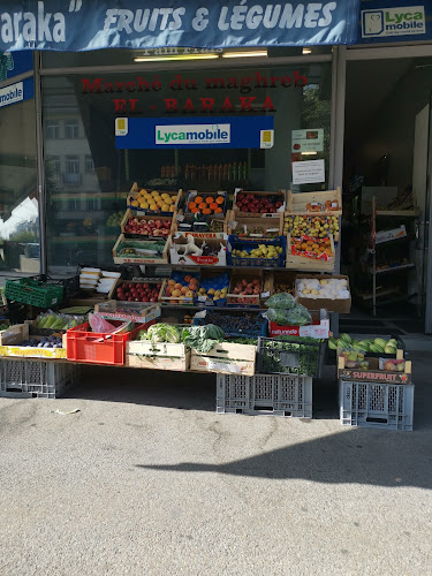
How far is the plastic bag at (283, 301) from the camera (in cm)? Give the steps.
Endpoints: (265, 302), (296, 302)
True size ≈ 31.7 cm
Size in the image = 296 - 265 = 31 px
Focal length ≈ 520 px
Depth = focal length × true size / size in the image = 520 × 31.7 / 31 = 531.7 cm
